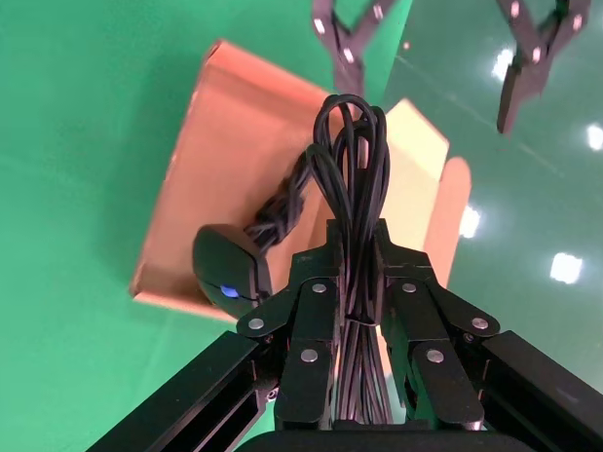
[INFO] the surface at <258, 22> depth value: 0.45 m
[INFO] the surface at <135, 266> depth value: 0.41 m
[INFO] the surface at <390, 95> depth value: 0.53 m
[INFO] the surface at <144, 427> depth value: 0.08 m
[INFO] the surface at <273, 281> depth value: 0.46 m
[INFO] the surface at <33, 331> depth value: 0.37 m
